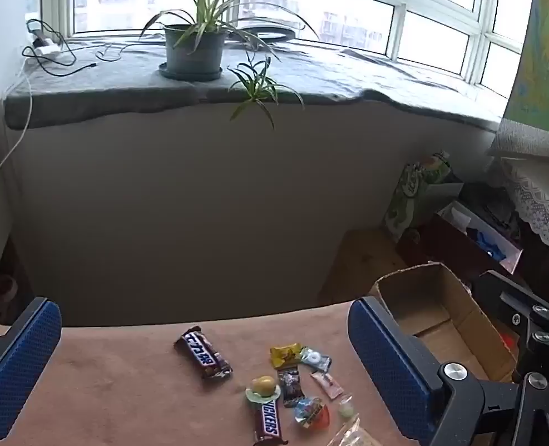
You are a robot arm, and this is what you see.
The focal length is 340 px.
Q1. I want to know how far the snacks at (271,420) is from the camera. In meters, please.
A1. approximately 0.345m

Q2. How far off is point (16,332) from whoever took this picture? In meters, please.
A2. approximately 0.077m

Q3. Report the depth value at point (441,132). In meters, please.
A3. approximately 0.988m

Q4. Please report the distance between the lens and point (85,9). In meters, please.
A4. approximately 1.026m

Q5. Tell me the distance between the snacks at (271,420) and point (431,311). In meters, please.
A5. approximately 0.340m

Q6. Which of point (149,338) and point (431,311) is at the front, depth-wise?
A6. point (149,338)

Q7. What's the camera depth reading for point (351,249)? In meters, please.
A7. approximately 1.084m

